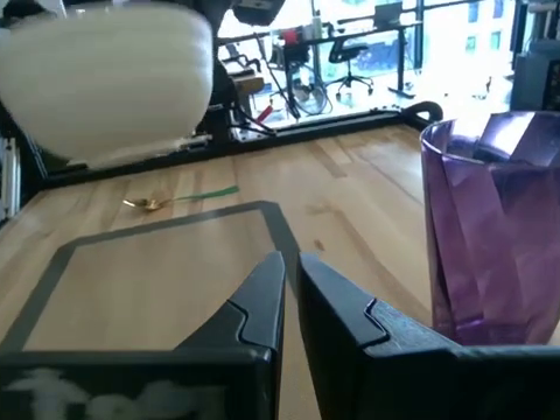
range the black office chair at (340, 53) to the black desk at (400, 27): 0.686 m
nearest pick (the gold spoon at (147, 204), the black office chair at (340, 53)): The gold spoon
